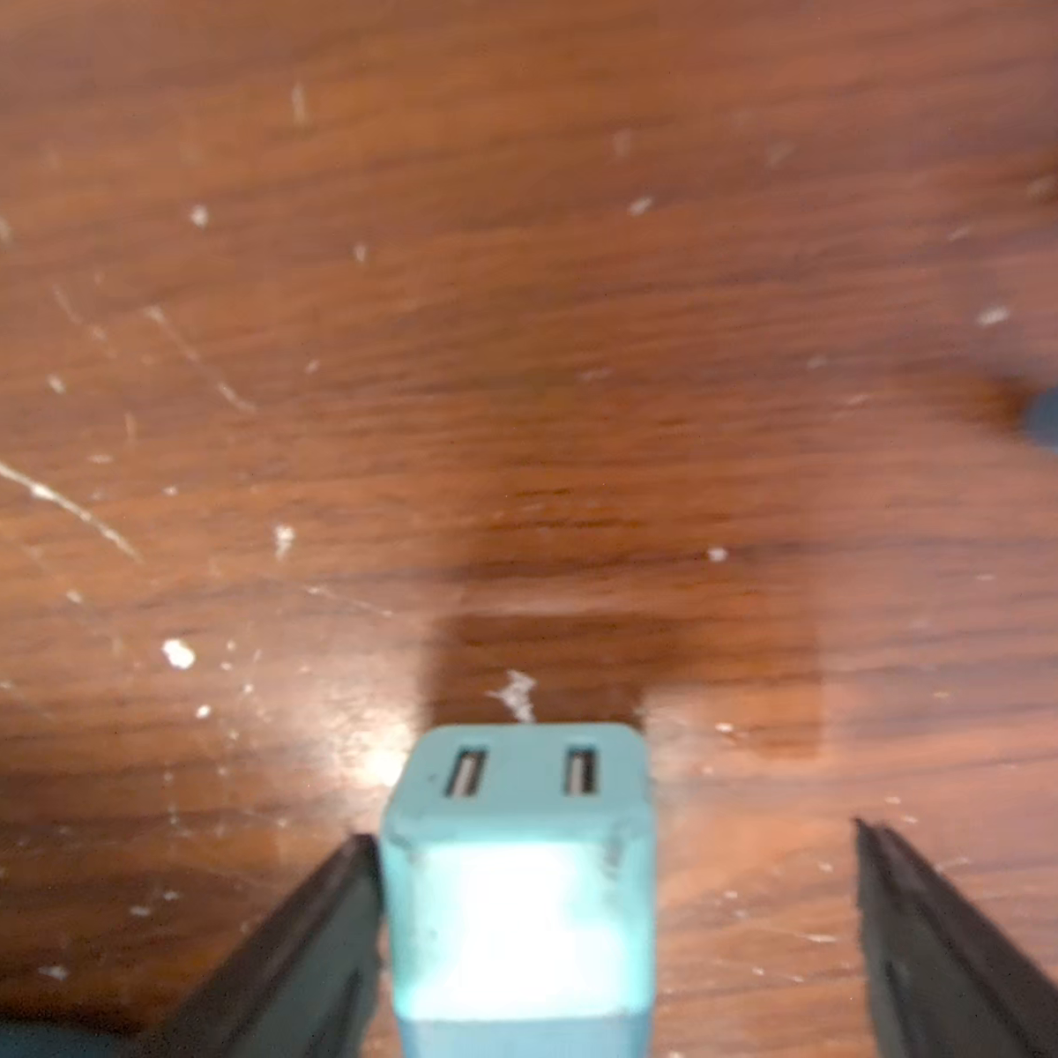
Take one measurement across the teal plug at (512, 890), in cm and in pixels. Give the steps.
Actual span ≈ 3.6 cm
Edge pixels: (384, 890), (653, 890)
Span in the image = 653 − 384 = 269 px
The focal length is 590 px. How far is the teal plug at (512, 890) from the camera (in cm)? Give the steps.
Depth = focal length × actual span / span in the image = 590 × 3.6 / 269 = 7.9 cm
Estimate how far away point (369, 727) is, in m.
0.11
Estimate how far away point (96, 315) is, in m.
0.09
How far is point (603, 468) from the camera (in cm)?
9.4
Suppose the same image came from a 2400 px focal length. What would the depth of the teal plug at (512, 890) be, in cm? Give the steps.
Depth = focal length × actual span / span in the image = 2400 × 3.6 / 269 = 32.1 cm
